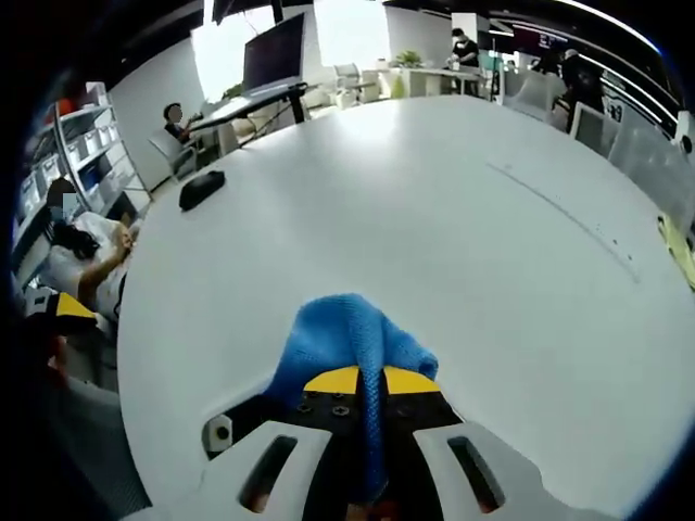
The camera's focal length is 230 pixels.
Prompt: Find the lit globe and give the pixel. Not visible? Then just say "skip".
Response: skip

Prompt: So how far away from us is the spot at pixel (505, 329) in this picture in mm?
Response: About 136 millimetres from the camera.

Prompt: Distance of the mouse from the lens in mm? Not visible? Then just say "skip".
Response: It's about 306 millimetres away.

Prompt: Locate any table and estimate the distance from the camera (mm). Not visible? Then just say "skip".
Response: (457, 195), 233 millimetres

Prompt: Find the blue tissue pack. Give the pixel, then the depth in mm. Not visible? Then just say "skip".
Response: skip

